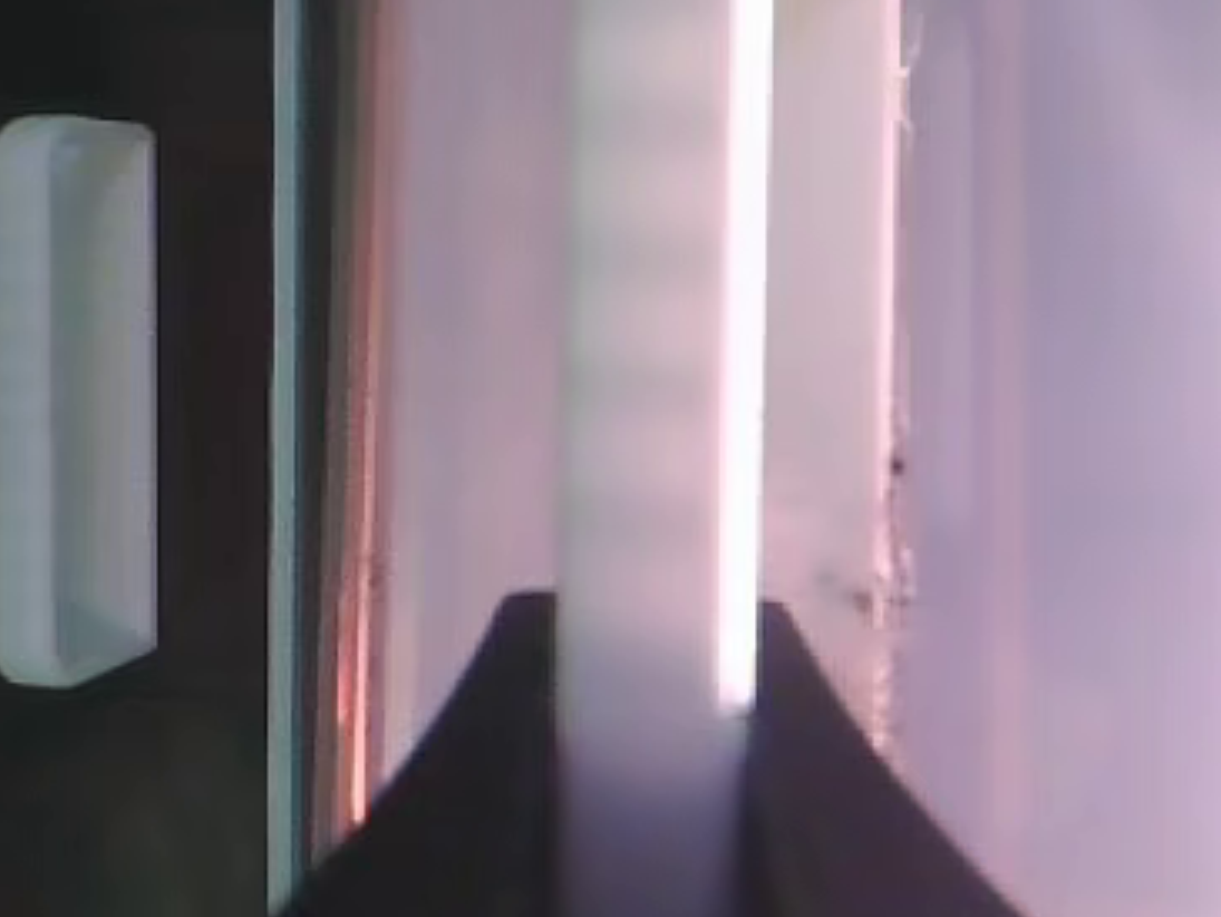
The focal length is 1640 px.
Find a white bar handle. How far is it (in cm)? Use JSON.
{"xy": [71, 182], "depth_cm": 27.8}
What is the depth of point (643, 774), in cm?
9.1
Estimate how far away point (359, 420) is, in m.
0.28
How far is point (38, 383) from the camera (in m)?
0.27
